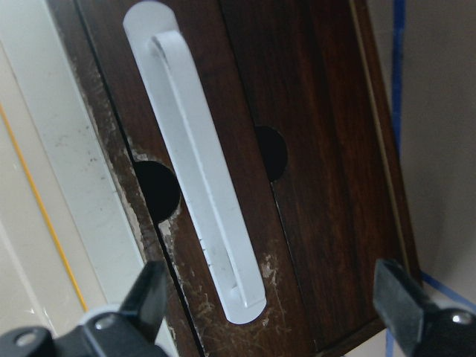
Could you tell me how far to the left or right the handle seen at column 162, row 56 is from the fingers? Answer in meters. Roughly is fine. Roughly 0.05 m left.
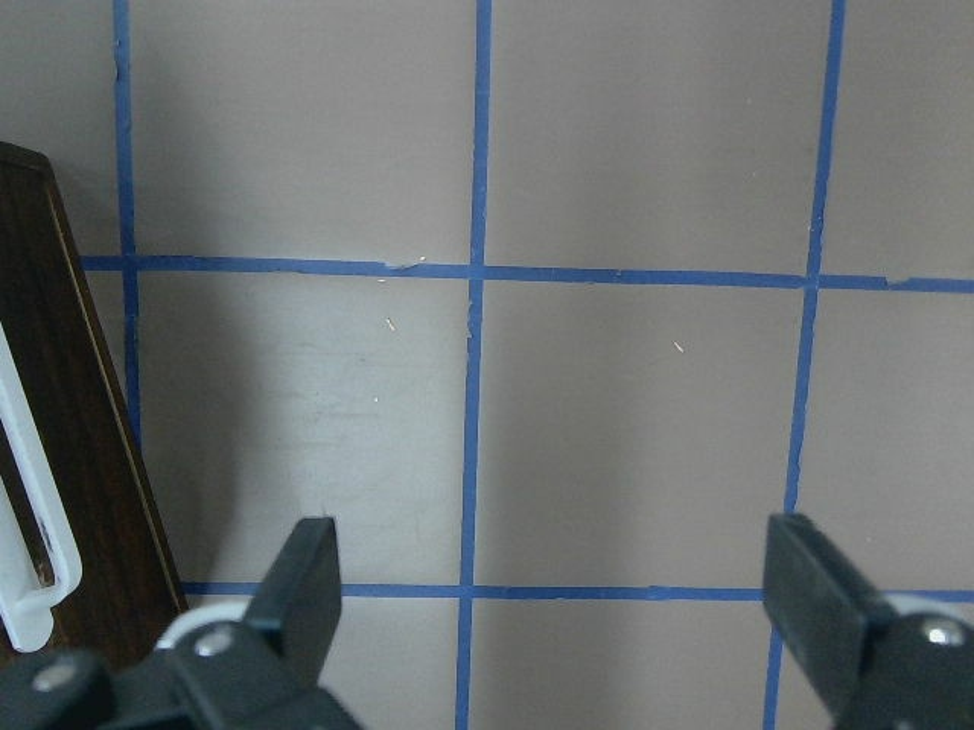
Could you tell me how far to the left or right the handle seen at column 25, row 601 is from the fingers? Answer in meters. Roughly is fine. Roughly 0.24 m left.
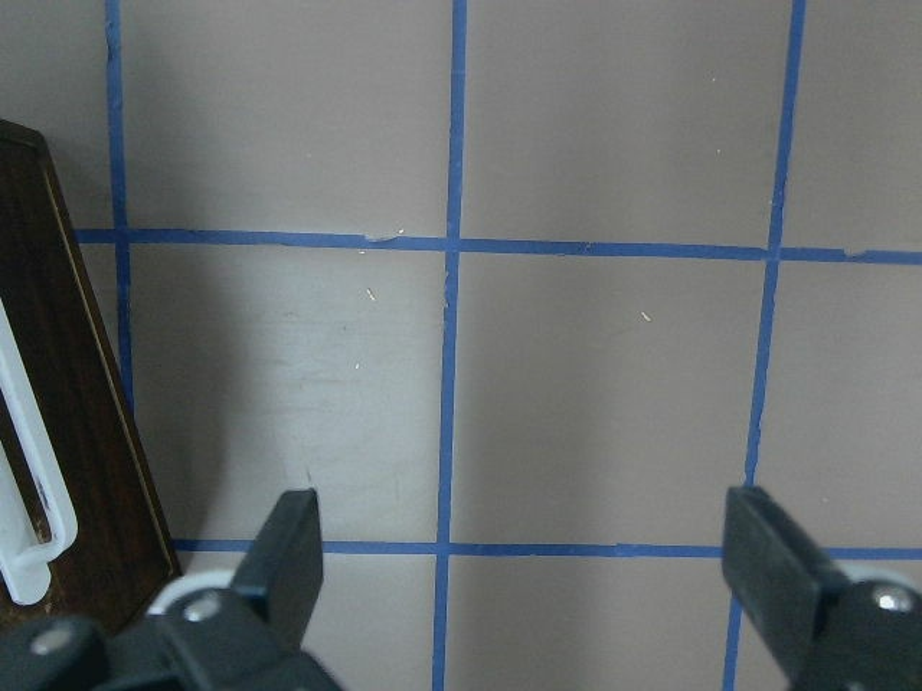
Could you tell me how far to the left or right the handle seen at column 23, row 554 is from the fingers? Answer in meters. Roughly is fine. Roughly 0.24 m left.
